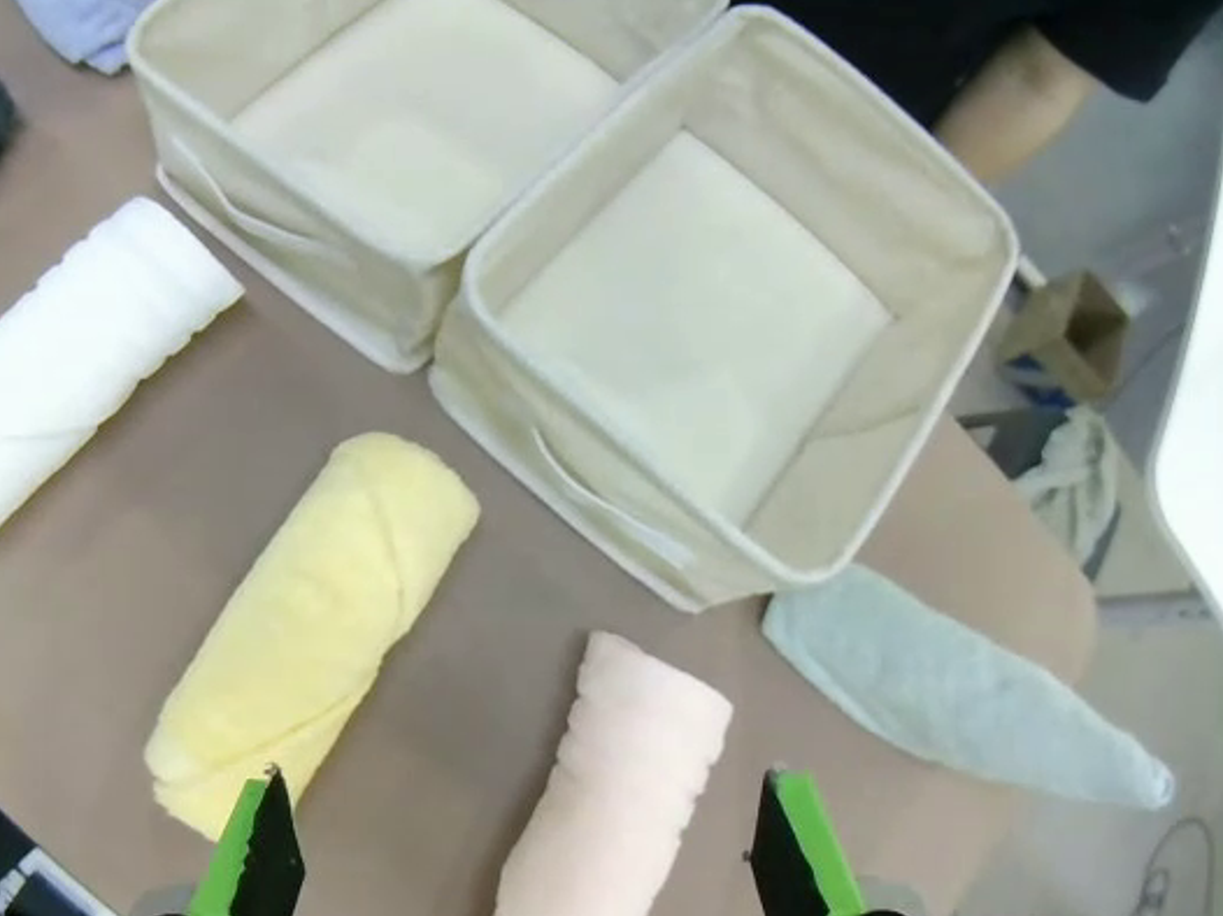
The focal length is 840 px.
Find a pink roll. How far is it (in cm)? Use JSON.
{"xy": [598, 838], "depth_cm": 41.1}
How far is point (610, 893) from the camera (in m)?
0.404
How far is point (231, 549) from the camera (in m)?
0.457
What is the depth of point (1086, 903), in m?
1.577
